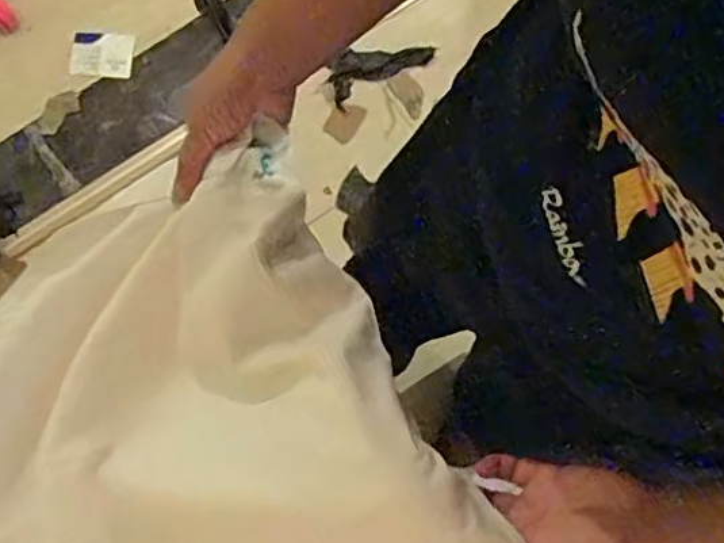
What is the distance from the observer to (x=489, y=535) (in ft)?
1.586

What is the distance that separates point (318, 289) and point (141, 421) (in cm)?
19.5

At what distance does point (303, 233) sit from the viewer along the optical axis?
1.943ft

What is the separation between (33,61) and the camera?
139.9 cm

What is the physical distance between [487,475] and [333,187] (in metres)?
0.898

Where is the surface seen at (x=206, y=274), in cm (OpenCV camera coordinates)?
(-12.0, 0.2, 57.6)

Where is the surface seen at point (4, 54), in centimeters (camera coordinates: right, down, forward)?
(-67.4, -40.8, 139.2)

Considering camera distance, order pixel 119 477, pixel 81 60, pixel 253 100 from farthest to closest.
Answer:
pixel 81 60, pixel 119 477, pixel 253 100

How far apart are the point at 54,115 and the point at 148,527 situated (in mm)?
979

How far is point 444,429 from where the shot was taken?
0.544 metres

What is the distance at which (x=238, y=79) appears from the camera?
0.552m

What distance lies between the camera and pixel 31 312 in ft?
2.168

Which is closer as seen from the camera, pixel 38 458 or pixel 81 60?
pixel 38 458

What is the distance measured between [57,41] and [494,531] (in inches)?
50.88

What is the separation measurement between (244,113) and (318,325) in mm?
168

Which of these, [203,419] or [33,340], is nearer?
[203,419]

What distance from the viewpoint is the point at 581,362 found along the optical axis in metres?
0.513

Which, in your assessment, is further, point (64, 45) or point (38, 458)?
point (64, 45)

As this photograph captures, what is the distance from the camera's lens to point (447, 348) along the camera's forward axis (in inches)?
21.64

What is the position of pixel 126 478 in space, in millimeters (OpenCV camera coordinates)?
(-202, 178, 636)

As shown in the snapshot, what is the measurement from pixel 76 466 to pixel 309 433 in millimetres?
246

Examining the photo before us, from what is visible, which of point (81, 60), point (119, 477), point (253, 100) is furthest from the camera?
point (81, 60)

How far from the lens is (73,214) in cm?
132.8
